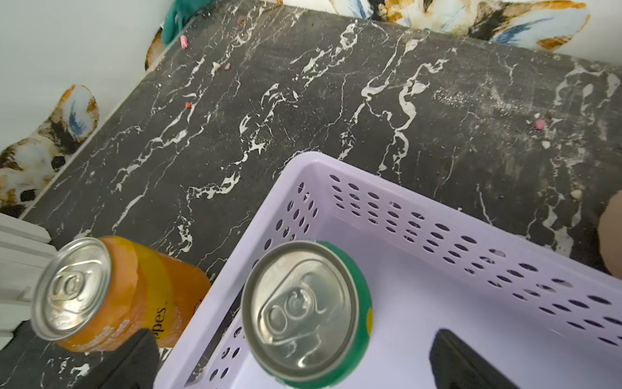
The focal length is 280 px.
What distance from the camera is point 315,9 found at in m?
0.414

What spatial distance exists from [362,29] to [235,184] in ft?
0.799

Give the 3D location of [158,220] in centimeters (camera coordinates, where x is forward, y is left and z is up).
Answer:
(29.9, 17.0, -2.7)

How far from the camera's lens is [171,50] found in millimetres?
417

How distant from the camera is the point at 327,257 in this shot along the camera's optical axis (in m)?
0.131

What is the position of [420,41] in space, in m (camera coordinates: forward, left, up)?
(0.325, -0.126, 0.167)

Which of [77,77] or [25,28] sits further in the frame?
[77,77]

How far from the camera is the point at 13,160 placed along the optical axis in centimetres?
37.1

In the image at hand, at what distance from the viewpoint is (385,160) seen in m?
0.274

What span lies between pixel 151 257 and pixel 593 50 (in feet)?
1.443

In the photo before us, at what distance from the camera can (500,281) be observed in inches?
7.42

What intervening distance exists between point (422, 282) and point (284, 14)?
0.376m

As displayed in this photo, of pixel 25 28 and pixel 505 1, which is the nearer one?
pixel 505 1

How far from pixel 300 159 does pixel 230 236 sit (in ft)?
0.414

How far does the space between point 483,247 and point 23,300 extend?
1.369ft

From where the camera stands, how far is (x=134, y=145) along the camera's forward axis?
352 mm

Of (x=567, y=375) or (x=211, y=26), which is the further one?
(x=211, y=26)

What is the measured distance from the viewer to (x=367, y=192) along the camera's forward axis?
0.188m

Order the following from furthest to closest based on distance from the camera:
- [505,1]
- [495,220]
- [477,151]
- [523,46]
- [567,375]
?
[523,46] → [505,1] → [477,151] → [495,220] → [567,375]

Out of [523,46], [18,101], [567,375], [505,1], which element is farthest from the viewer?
[18,101]

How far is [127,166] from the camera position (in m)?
0.339

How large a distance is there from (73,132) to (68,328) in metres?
0.407

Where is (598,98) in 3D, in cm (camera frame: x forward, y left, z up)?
(25.8, -25.2, 8.0)
